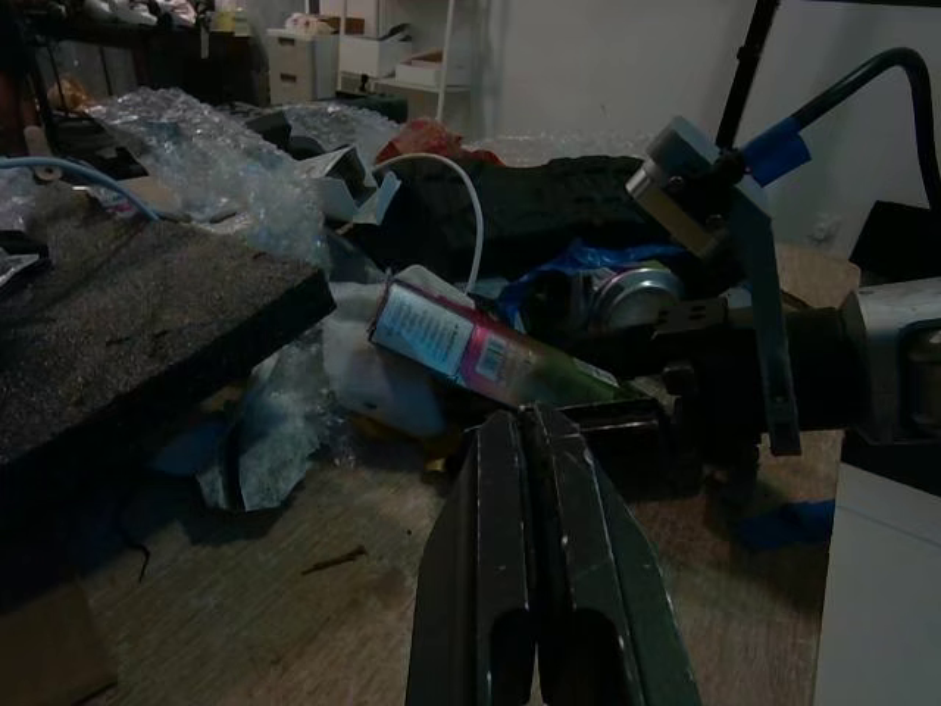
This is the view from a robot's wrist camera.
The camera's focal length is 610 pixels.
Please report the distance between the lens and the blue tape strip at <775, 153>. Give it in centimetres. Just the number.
20.4
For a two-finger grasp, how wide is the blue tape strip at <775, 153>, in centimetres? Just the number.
1.9
